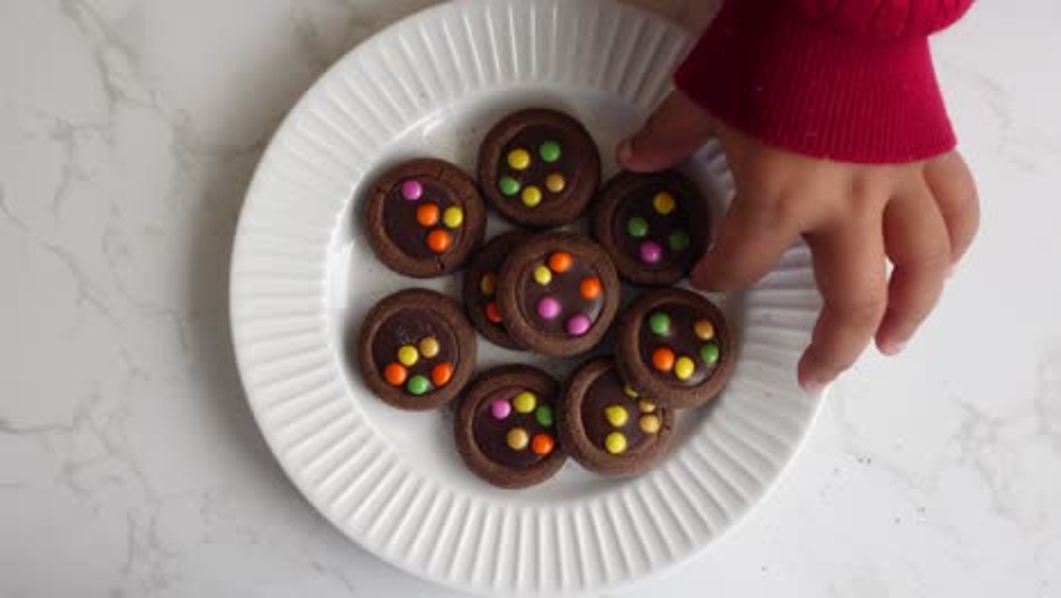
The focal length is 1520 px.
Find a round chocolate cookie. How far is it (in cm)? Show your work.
Pixel: (538, 168)
Edge pixels: (479, 152), (599, 184)
Span in the image = √((599 − 479)² + (184 − 152)²) = 124 px
True span ≈ 4.5 cm
Distance from the camera = focal length × true span / span in the image = 1520 × 4.5 / 124 = 55.2 cm
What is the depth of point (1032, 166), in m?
0.564
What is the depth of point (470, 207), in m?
0.552
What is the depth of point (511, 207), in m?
0.549
